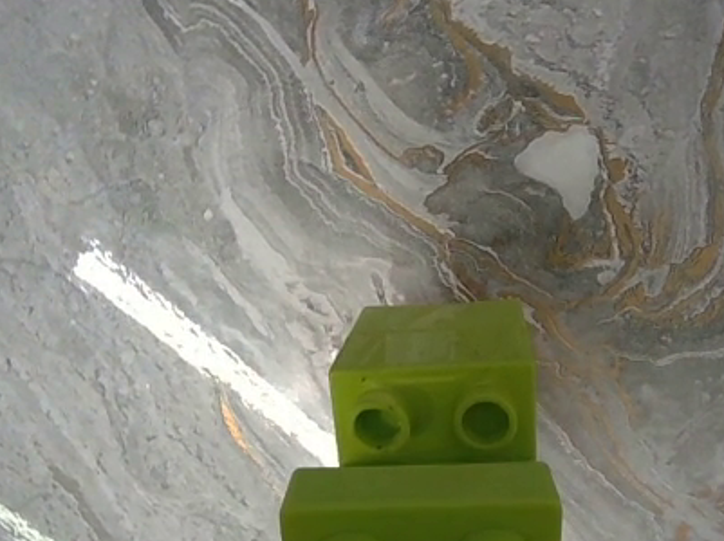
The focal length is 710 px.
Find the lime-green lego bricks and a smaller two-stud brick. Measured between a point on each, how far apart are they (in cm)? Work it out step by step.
Lime-green lego bricks: at (425, 514), depth ≈ 7.7 cm
Smaller two-stud brick: at (434, 379), depth ≈ 10.0 cm
Difference across the image ≈ 1.4 cm
Depth difference = 10.0 - 7.7 = 2.3 cm
Distance = sqrt(difference across the image^2 + depth difference^2) = sqrt(1.4^2 + 2.3^2) = 2.7 cm
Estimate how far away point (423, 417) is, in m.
0.10
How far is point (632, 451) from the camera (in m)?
0.19
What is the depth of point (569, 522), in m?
0.20
